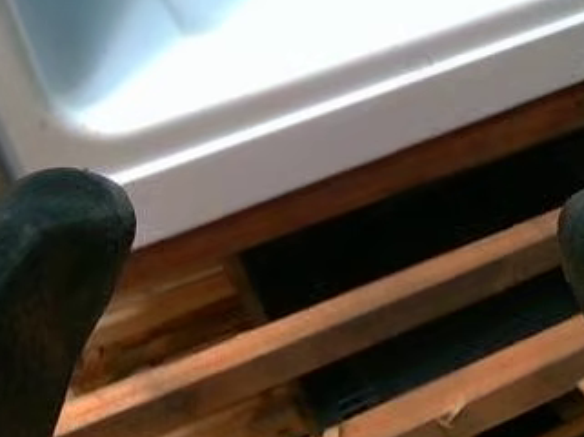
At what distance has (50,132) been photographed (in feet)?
0.517

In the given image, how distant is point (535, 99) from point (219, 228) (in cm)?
10.1

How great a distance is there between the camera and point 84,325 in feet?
0.304

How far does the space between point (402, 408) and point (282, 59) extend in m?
0.088

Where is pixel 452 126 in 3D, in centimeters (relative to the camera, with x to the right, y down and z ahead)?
(4.5, -2.6, 20.9)

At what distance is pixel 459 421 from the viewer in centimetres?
17.0

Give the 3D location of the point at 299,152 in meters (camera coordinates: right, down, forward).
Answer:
(0.002, -0.018, 0.192)

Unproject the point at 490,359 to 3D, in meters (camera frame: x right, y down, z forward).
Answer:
(0.045, 0.032, 0.174)

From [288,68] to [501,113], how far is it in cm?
7.0

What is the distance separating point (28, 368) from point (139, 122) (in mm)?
103

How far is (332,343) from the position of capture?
0.187 m

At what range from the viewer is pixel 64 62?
179mm

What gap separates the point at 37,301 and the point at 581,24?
181 millimetres

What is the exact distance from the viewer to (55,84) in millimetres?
170

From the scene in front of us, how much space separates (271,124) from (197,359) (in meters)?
0.060

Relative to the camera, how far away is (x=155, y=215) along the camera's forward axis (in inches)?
7.31

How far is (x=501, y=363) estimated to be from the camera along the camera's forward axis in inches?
6.82

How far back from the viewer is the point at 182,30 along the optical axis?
0.192 meters
